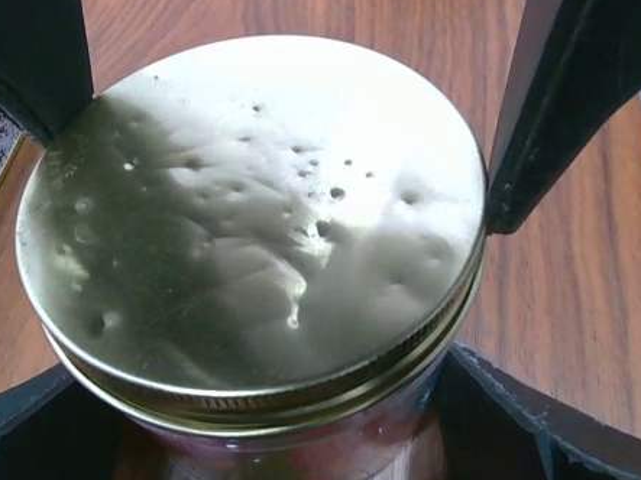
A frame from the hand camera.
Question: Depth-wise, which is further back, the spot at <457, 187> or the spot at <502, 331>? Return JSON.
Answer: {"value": "spot at <502, 331>"}

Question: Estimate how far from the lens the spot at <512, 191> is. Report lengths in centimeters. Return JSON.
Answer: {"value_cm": 8.7}

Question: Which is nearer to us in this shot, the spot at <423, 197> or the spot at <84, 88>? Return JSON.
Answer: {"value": "spot at <423, 197>"}

